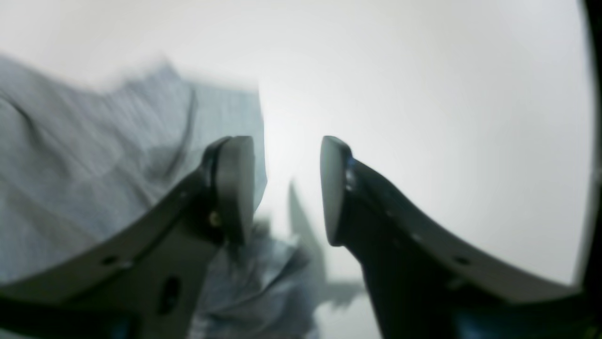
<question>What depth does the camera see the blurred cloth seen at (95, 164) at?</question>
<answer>Maybe 17.9 cm.</answer>
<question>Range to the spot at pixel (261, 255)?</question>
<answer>The spot at pixel (261, 255) sits about 19.4 cm away.</answer>
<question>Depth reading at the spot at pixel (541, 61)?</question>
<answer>Its depth is about 24.4 cm.</answer>
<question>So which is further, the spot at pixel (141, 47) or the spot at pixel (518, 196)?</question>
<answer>The spot at pixel (518, 196) sits farther back.</answer>
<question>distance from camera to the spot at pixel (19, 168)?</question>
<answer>That's 17.3 cm.</answer>
